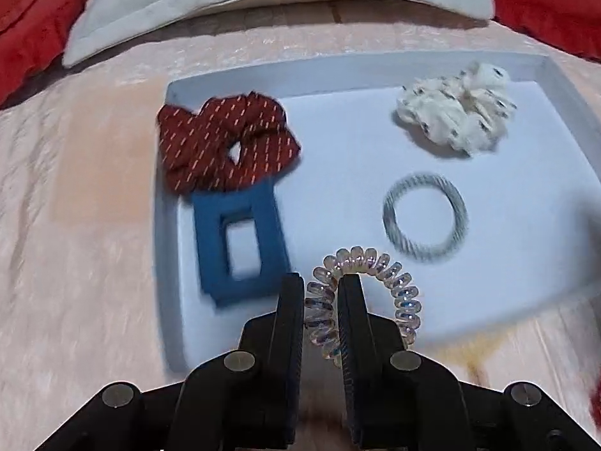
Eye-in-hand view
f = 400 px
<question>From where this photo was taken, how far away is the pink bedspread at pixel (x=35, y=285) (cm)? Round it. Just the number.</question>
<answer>21</answer>
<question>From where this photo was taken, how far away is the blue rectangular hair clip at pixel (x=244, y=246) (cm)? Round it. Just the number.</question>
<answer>23</answer>
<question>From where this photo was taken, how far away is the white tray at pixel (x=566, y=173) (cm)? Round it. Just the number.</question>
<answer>27</answer>
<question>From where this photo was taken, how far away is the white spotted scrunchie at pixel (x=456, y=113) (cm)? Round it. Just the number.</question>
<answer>25</answer>
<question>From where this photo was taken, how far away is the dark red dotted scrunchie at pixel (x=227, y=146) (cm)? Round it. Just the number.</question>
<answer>25</answer>
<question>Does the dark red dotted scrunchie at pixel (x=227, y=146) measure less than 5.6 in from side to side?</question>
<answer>Yes.</answer>
